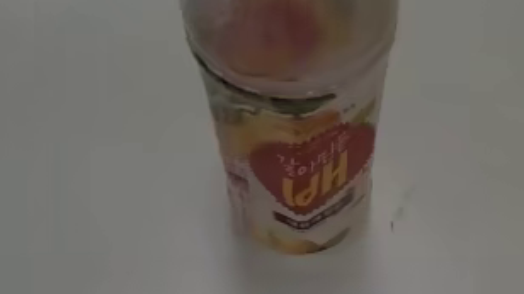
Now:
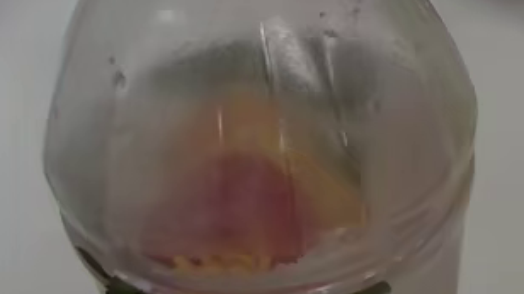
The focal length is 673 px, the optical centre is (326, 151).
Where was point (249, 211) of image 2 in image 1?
[276, 55]
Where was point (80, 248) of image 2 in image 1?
[195, 53]
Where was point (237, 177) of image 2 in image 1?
[273, 41]
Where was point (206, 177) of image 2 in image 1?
[260, 39]
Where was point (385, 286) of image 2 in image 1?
[335, 93]
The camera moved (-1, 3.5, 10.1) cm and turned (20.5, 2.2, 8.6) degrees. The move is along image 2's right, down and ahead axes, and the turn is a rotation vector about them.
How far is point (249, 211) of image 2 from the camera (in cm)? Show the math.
Match in image 1: (276, 55)
Lens distortion: small
Without the rotation = (276, 55) rotated by (-20.5, -2.2, -8.6) degrees = (253, 309)
Parallax in y = 309 - 211 = 98 px
Pixels from centre = 309 - 151 = 158 px
Depth = (focal length * move down - pixels from centre * move ahead) / parallax = (673 * 3.5 - 158 * 10.1) / 98 = (2355.5 - 1595.8) / 98 = 759.7 / 98 = 7.8 cm
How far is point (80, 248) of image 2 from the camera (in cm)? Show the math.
Match in image 1: (195, 53)
Lens distortion: small
Without the rotation = (195, 53) rotated by (-20.5, -2.2, -8.6) degrees = (170, 320)
Parallax in x = 170 - 80 = 90 px
Pixels from centre = 170 - 326 = -156 px
Depth = (focal length * move right - pixels from centre * move ahead) / parallax = (673 * (-1) - (-156) * 10.1) / 90 = (-673 - (-1575.6)) / 90 = 902.6 / 90 = 10.0 cm
